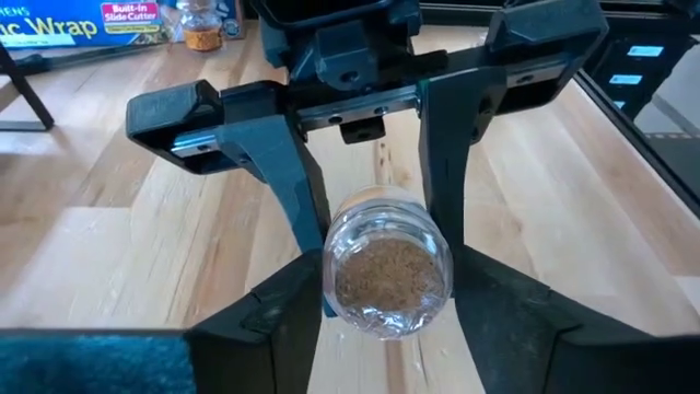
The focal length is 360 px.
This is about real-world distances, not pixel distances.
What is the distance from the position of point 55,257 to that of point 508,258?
0.919 feet

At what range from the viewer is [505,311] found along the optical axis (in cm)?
7.2

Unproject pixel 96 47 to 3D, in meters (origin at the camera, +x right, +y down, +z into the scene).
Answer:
(-0.285, -0.169, 0.390)

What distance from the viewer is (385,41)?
0.135 m

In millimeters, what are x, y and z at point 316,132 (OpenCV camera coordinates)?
(-31, -57, 305)

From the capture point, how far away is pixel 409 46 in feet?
0.468

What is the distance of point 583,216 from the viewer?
255 millimetres

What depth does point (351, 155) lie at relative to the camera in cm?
28.8

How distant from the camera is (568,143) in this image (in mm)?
312

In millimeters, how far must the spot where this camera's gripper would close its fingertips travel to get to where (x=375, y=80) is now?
71

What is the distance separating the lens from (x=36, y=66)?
1.135ft

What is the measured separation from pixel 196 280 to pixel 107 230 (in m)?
0.075

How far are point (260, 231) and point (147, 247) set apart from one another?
0.070 metres

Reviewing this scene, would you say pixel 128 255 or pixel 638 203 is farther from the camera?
pixel 638 203

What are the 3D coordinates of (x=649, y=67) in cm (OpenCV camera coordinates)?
(43.4, -19.3, 51.2)

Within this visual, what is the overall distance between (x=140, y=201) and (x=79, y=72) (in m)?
0.213

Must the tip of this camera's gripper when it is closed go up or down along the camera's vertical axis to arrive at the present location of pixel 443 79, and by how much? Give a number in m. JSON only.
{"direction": "up", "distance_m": 0.060}

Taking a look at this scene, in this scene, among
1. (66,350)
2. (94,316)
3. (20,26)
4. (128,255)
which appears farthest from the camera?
(20,26)

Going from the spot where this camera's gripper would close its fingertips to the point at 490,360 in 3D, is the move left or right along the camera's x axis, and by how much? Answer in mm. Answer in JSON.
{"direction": "right", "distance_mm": 21}

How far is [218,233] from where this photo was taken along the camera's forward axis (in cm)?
23.0

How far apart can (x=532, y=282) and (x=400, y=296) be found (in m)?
0.033

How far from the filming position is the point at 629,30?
0.478 meters

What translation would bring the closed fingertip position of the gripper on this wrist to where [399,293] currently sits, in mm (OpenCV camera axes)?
(3, 6, -14)

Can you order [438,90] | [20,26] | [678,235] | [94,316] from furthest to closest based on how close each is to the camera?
[20,26] → [678,235] → [94,316] → [438,90]

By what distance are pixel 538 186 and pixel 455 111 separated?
0.185m

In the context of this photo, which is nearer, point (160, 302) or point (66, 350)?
point (66, 350)
